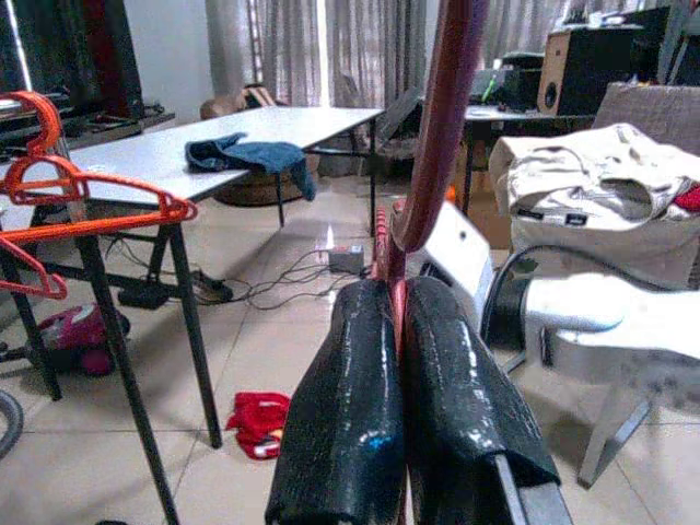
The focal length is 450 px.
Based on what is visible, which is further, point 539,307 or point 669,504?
point 669,504

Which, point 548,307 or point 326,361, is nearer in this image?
point 326,361

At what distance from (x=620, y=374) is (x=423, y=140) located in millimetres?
246

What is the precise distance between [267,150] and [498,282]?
96.7 cm

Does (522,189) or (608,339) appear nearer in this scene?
(608,339)

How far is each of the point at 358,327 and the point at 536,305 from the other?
0.21m

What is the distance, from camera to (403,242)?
3.03 inches

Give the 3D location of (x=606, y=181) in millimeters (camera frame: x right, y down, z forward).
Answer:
(500, -163, 883)

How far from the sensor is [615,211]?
84.2 cm

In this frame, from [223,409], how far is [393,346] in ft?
4.21

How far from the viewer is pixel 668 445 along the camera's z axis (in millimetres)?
1150

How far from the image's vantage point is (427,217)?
7.0 cm

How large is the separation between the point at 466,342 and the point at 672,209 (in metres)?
0.91

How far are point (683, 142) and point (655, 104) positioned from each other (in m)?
0.12

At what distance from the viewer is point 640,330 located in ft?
0.81

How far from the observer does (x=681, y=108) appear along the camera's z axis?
1.10 m

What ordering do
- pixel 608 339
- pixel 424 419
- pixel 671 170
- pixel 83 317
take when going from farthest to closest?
pixel 83 317 > pixel 671 170 > pixel 608 339 > pixel 424 419

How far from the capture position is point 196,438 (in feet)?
3.75

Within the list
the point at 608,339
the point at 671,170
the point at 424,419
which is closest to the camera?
the point at 424,419

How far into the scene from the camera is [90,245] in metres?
0.66

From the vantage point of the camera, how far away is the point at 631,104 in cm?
116.2

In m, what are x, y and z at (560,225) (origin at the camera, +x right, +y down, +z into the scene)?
(0.391, -0.070, 0.845)

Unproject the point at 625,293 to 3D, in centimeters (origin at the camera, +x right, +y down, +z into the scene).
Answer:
(15.9, 1.8, 26.2)
